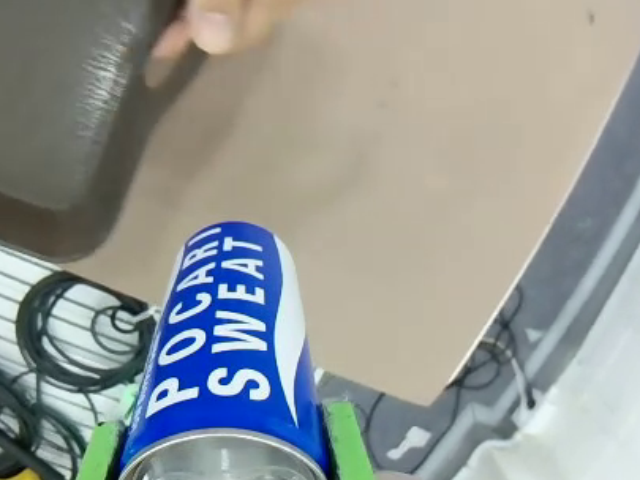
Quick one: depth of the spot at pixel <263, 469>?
~11.4 cm
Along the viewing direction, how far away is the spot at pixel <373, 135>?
~51.9 cm
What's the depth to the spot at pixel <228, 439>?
~11.2 cm
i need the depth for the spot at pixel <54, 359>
~67.8 cm
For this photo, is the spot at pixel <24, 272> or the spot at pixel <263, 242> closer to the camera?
the spot at pixel <263, 242>
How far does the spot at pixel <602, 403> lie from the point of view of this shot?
~151.6 cm
